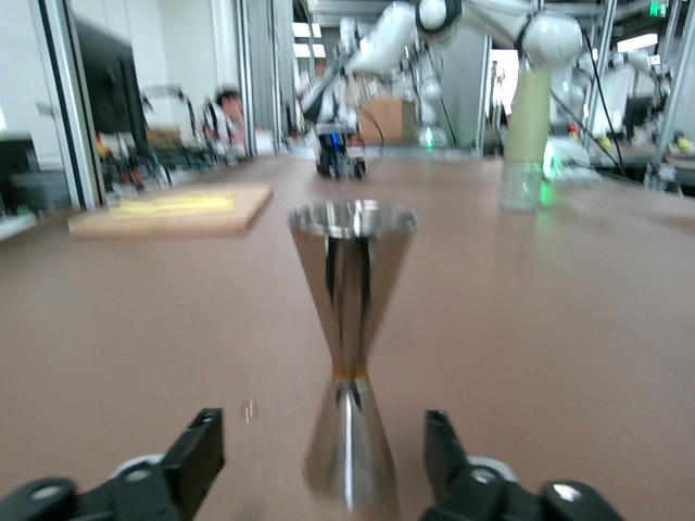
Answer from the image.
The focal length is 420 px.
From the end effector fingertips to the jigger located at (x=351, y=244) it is 0.07 meters.
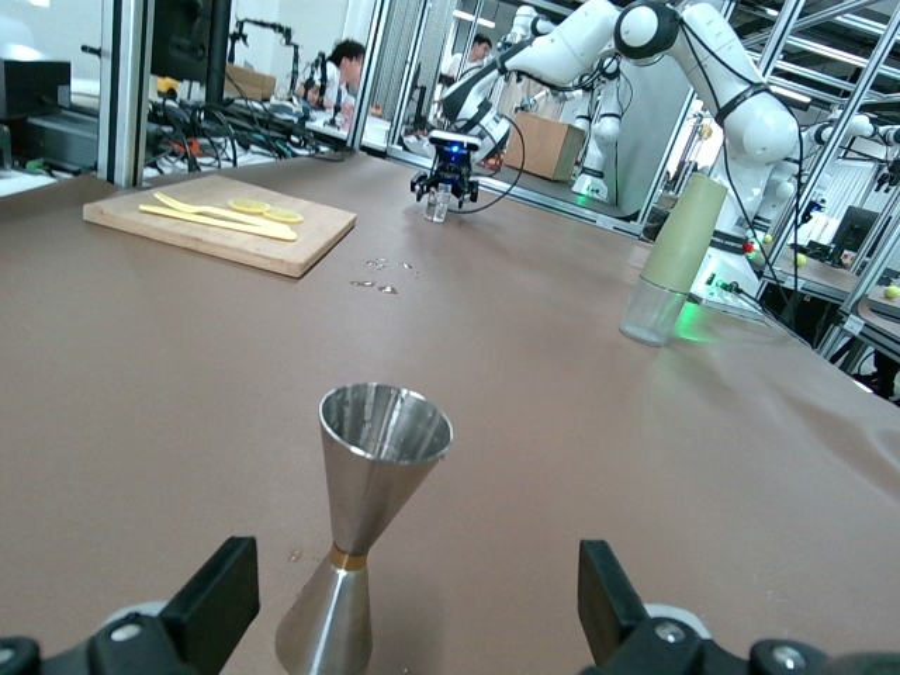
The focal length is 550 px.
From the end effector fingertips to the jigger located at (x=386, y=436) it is 0.05 meters.
